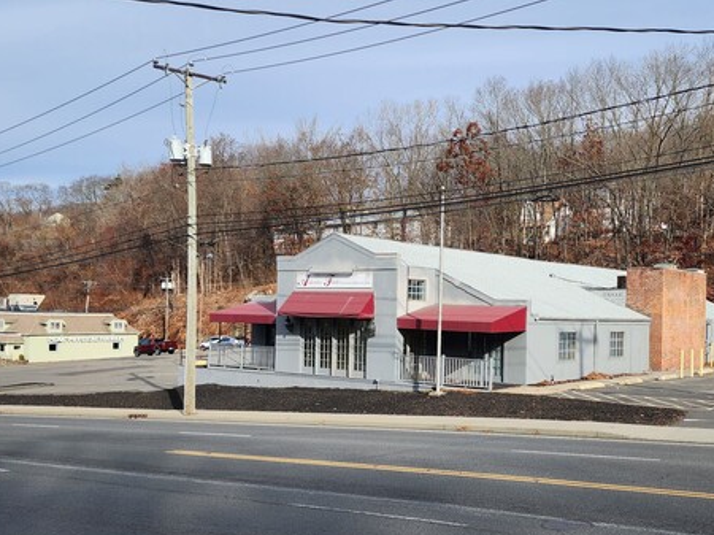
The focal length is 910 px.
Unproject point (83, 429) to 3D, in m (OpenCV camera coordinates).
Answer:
(-8.00, 4.79, 27.63)

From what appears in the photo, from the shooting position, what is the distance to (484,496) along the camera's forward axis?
13409 mm

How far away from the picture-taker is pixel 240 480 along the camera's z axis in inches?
631

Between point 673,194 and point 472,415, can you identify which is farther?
point 673,194

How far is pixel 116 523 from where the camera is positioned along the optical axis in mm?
12929

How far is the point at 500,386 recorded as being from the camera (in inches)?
1317

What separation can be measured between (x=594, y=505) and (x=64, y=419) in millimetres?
23967

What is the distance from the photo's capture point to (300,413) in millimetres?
29024

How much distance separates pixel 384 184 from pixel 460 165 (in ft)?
23.0

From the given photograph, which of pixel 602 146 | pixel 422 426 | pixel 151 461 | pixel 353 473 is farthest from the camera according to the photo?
pixel 602 146

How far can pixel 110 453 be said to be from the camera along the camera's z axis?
825 inches

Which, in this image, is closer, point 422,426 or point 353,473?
point 353,473

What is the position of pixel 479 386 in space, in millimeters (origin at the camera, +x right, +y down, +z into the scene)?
(4590, 4445, 33651)

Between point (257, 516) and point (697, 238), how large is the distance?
62159mm

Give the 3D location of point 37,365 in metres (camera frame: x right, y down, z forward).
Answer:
(-24.41, 7.64, 72.78)

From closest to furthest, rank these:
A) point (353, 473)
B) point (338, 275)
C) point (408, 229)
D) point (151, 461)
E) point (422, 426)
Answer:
1. point (353, 473)
2. point (151, 461)
3. point (422, 426)
4. point (338, 275)
5. point (408, 229)

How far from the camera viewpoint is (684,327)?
1636 inches

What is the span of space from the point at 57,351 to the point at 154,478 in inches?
2564

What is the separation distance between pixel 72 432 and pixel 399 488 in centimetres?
1500

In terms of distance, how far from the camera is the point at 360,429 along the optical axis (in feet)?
81.5

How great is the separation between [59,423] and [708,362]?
29.9 metres

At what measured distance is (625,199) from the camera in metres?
72.9

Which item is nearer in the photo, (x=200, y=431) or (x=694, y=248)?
(x=200, y=431)
